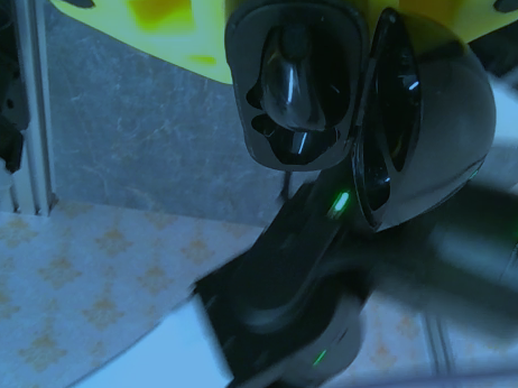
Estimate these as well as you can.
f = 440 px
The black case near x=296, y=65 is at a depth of 5.8 centimetres.
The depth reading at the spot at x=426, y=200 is 7.3 centimetres.
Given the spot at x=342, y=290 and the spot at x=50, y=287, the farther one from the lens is the spot at x=50, y=287.
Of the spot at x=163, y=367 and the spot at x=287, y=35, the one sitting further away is the spot at x=163, y=367.
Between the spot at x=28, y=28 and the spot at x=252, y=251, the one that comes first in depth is the spot at x=252, y=251.
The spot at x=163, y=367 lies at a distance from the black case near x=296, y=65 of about 17.5 centimetres.
